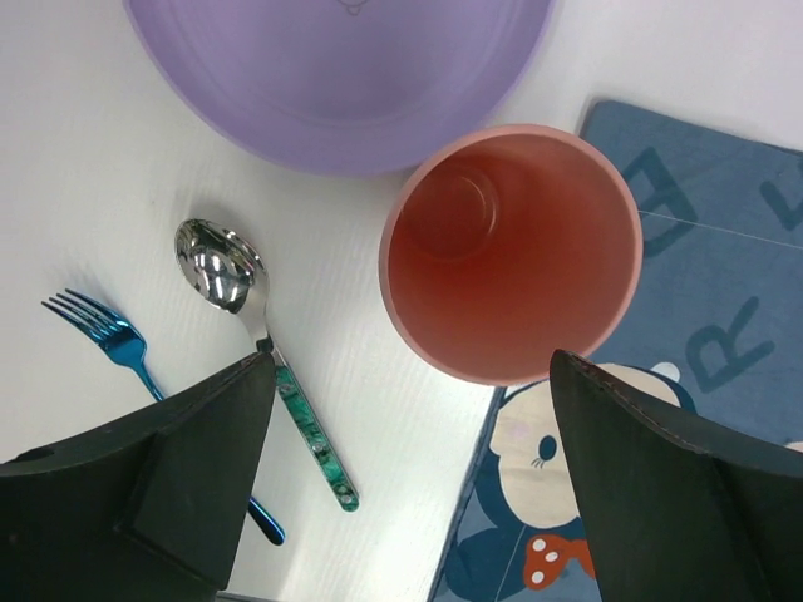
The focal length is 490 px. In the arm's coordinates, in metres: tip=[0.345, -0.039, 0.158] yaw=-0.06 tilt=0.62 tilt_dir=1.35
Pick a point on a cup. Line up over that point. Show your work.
Cup: at (511, 245)
Going straight down, the gripper lands at: (407, 349)
Gap right in the image ~ 0.064 m
Gap up in the image ~ 0.019 m
Image right, in the arm's axes = (cos(yaw), sin(yaw)) = (cos(-0.06), sin(-0.06)) = (0.998, -0.060)
Image up, in the arm's axes = (-sin(yaw), cos(yaw)) = (0.060, 0.998)
Move = gap right * image right + gap up * image up = 0.064 * (0.998, -0.060) + 0.019 * (0.060, 0.998) = (0.065, 0.015) m
Goal = tip + move = (0.345, -0.039) + (0.065, 0.015) = (0.410, -0.024) m
Length of the move = sqrt(0.065**2 + 0.015**2) = 0.067 m
Lined up already (within 0.02 m)? 0.067 >= 0.02, so no
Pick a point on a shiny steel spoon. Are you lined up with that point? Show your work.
Shiny steel spoon: at (223, 269)
Going straight down, the gripper lands at: (407, 349)
Gap right in the image ~ -0.085 m
Gap up in the image ~ 0.010 m
Image right, in the arm's axes = (cos(yaw), sin(yaw)) = (cos(-0.06), sin(-0.06)) = (0.998, -0.060)
Image up, in the arm's axes = (-sin(yaw), cos(yaw)) = (0.060, 0.998)
Move = gap right * image right + gap up * image up = -0.085 * (0.998, -0.060) + 0.010 * (0.060, 0.998) = (-0.084, 0.015) m
Goal = tip + move = (0.345, -0.039) + (-0.084, 0.015) = (0.261, -0.024) m
Length of the move = sqrt((-0.084)**2 + 0.015**2) = 0.085 m
Lined up (within 0.02 m)? 0.085 >= 0.02, so no
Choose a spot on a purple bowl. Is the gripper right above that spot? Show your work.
Purple bowl: at (328, 87)
Going straight down, the gripper lands at: (407, 349)
Gap right in the image ~ -0.028 m
Gap up in the image ~ 0.099 m
Image right, in the arm's axes = (cos(yaw), sin(yaw)) = (cos(-0.06), sin(-0.06)) = (0.998, -0.060)
Image up, in the arm's axes = (-sin(yaw), cos(yaw)) = (0.060, 0.998)
Move = gap right * image right + gap up * image up = -0.028 * (0.998, -0.060) + 0.099 * (0.060, 0.998) = (-0.022, 0.100) m
Goal = tip + move = (0.345, -0.039) + (-0.022, 0.100) = (0.323, 0.061) m
Length of the move = sqrt((-0.022)**2 + 0.100**2) = 0.102 m
Lined up (within 0.02 m)? 0.102 >= 0.02, so no
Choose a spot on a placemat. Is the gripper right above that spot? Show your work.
Placemat: at (712, 325)
Going straight down, the gripper lands at: (407, 349)
Gap right in the image ~ 0.207 m
Gap up in the image ~ -0.041 m (measured parallel to the ground, though from here the point appears above the landing spot)
Image right, in the arm's axes = (cos(yaw), sin(yaw)) = (cos(-0.06), sin(-0.06)) = (0.998, -0.060)
Image up, in the arm's axes = (-sin(yaw), cos(yaw)) = (0.060, 0.998)
Move = gap right * image right + gap up * image up = 0.207 * (0.998, -0.060) + (-0.041) * (0.060, 0.998) = (0.204, -0.053) m
Goal = tip + move = (0.345, -0.039) + (0.204, -0.053) = (0.549, -0.092) m
Length of the move = sqrt(0.204**2 + (-0.053)**2) = 0.211 m
Lined up (within 0.02 m)? 0.211 >= 0.02, so no
